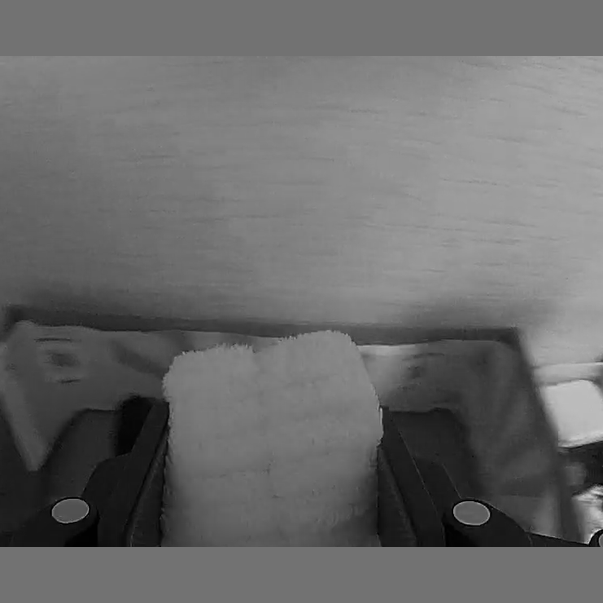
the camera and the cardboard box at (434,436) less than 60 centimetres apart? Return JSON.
{"estimate": true}
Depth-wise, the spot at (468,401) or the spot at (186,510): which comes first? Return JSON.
{"estimate": "spot at (186,510)"}
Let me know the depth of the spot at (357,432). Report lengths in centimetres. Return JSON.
{"estimate_cm": 10}
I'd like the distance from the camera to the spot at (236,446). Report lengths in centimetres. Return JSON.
{"estimate_cm": 10}
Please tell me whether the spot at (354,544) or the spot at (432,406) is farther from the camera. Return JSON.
{"estimate": "spot at (432,406)"}
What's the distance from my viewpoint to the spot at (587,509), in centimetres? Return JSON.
{"estimate_cm": 28}
